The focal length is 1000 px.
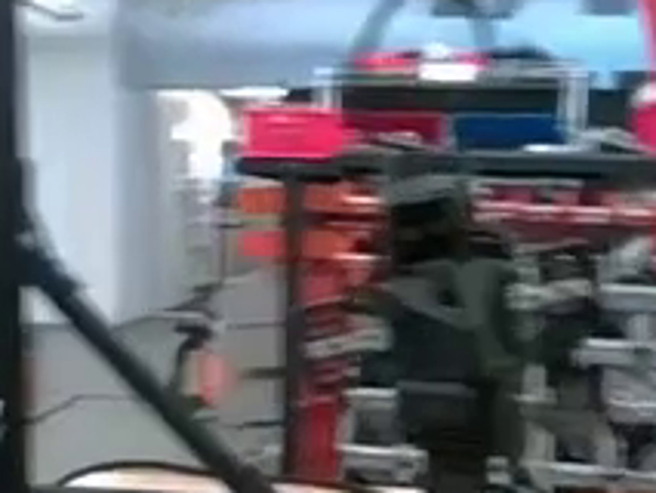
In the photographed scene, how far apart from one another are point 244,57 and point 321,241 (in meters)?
2.391

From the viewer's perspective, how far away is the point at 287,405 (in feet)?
9.036

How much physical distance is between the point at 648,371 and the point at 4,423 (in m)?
1.761

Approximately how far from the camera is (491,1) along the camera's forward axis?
487.4 cm

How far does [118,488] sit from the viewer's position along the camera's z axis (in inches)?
32.21

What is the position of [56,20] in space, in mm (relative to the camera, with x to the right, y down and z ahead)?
(-1282, -1055, 4818)

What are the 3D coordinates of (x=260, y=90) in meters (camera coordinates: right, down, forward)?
(-0.329, -0.731, 4.898)

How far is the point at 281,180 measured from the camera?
8.912 ft

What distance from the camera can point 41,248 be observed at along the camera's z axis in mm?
763

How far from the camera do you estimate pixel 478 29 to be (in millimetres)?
4917

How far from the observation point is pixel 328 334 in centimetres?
61.4

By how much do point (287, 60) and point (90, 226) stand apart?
1236mm

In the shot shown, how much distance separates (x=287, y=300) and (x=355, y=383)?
2.084 meters

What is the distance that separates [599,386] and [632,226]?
0.377 meters

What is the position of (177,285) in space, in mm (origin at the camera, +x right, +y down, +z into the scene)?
(-736, 194, 4844)

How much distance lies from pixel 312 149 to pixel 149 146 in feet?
7.573

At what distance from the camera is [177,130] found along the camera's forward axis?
4850 mm

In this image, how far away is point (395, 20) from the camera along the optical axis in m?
4.938
